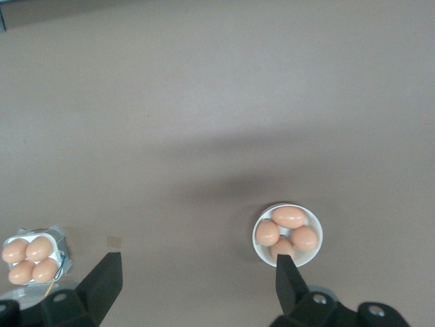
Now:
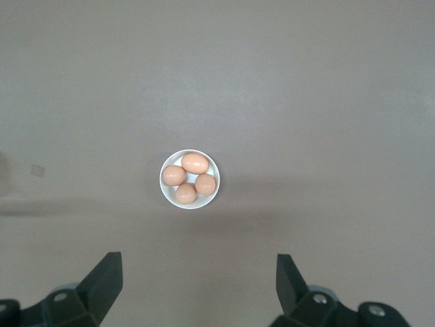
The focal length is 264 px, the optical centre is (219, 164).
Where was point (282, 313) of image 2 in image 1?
on the gripper
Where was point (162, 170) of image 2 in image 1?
[254, 231]
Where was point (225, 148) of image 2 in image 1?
[318, 192]
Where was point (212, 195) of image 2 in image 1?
[315, 250]
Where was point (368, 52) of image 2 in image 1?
out of view
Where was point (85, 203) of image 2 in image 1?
[168, 268]
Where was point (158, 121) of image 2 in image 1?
[238, 173]
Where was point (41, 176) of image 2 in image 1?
[118, 246]
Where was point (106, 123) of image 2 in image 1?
[179, 183]
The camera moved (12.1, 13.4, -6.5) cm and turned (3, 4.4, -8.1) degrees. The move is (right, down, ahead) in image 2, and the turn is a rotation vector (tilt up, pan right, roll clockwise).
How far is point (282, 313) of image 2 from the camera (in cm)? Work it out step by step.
Same point in image 1: it moves with the camera, so can't triangulate
Depth ≈ 60.0 cm
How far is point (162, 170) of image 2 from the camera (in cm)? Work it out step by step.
Same point in image 1: (254, 231)
Lens distortion: small
With the camera's turn undone = (254, 231) rotated by (-3, -4.4, 8.1) degrees = (223, 248)
Parallax in y = 248 − 170 = 78 px
Pixels from centre = 248 − 164 = 84 px
Depth = (focal length × move down − pixels from centre × move ahead) ÷ parallax = (264 × 13.4 − 84 × (-6.5)) ÷ 78 = (3537.6 − (-546)) ÷ 78 = 4083.6 ÷ 78 = 52.4 cm
